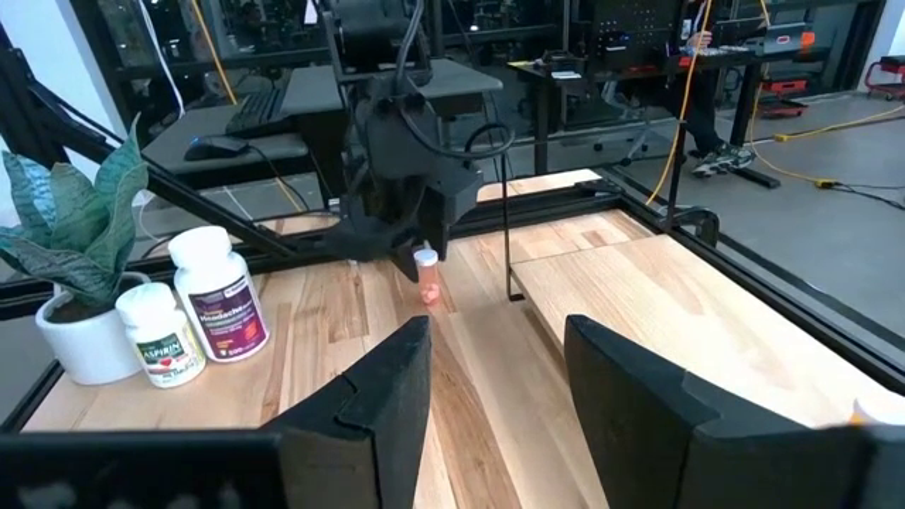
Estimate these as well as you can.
Input: Suppose the gripper slides to the right. Is it moving toward the white cap at (149, 301)? Yes or no?
Output: no
Input: Is the end effector offset to the left relative to the small white-capped medicine bottle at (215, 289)? Yes or no?
Output: no
Input: Would the fingertips overshoot the small white-capped medicine bottle if the gripper advanced 20 in? Yes or no?
Output: yes
